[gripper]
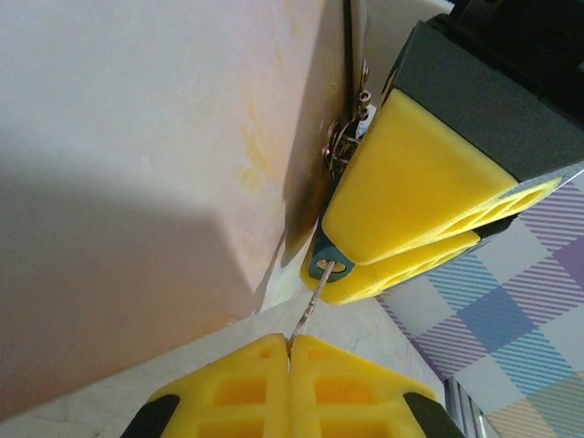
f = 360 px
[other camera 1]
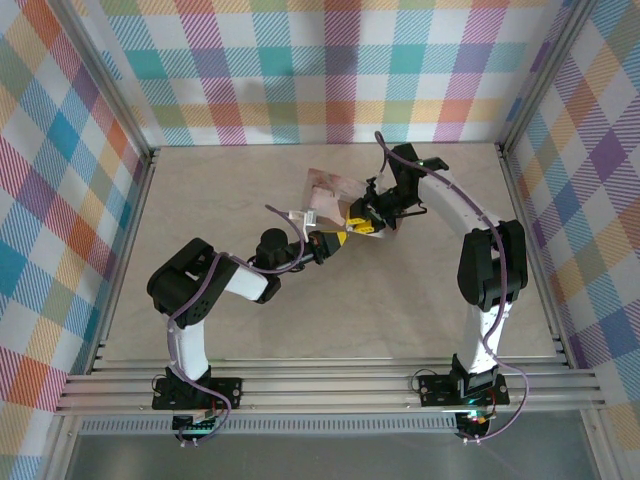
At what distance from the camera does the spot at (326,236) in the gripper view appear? 9.5 centimeters
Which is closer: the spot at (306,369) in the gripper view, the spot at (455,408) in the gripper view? the spot at (306,369) in the gripper view
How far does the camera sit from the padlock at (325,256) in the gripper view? 9.7 centimeters
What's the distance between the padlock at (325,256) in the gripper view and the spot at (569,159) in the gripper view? 6.4 centimeters
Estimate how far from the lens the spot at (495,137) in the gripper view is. 8.5 centimeters
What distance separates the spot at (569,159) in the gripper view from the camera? 8.6 centimeters
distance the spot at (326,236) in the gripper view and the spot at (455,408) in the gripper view 59.0 centimeters
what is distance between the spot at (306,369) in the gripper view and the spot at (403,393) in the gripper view 1.9 centimeters
